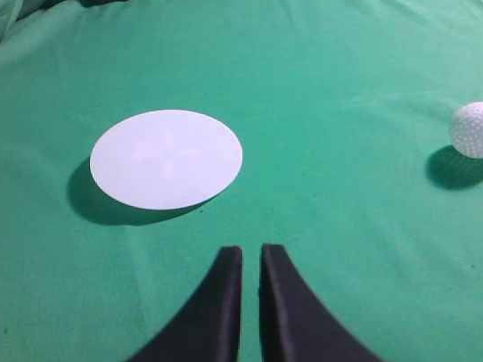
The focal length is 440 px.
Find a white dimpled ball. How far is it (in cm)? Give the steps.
Location: (481, 127)
Edges: (481, 102), (481, 158)
Size in pixels = 158 - 102 = 56 px
True size ≈ 3.9 cm
Distance from the camera = focal length · true size / size in pixels = 440 · 3.9 / 56 = 30.6 cm
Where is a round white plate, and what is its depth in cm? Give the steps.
Location: (162, 160)
Edges: (90, 159), (241, 159)
Size in pixels = 241 - 90 = 151 px
True size ≈ 11.9 cm
Distance from the camera = focal length · true size / size in pixels = 440 · 11.9 / 151 = 34.7 cm
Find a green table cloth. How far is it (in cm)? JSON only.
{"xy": [339, 73], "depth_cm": 43.6}
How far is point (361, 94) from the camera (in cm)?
40.1
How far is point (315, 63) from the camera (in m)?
0.456
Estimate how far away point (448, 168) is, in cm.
31.6
